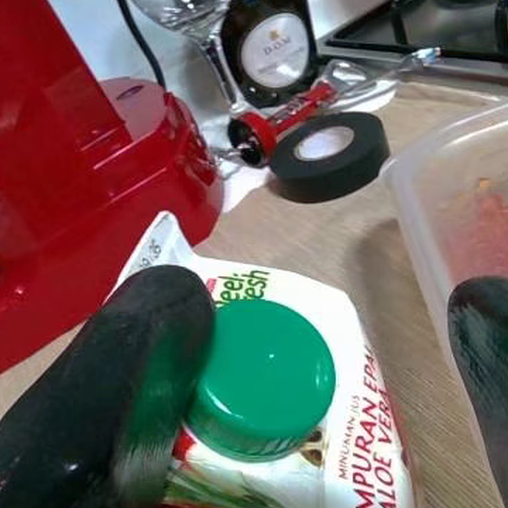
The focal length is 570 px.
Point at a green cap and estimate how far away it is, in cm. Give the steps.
Location: (268, 377)
Edges: (207, 367), (329, 402)
Apparent size = sqrt((329 - 207)^2 + (402 - 367)^2) = 127 px
Real size ≈ 2.2 cm
Distance = focal length * real size / apparent size = 570 * 2.2 / 127 = 9.9 cm
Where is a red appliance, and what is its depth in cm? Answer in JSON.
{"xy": [52, 162], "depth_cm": 28.7}
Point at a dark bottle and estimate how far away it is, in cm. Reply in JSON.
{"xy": [268, 35], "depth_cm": 42.5}
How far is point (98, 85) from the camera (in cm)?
32.6
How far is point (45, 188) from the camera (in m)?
0.288
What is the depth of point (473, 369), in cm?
9.8
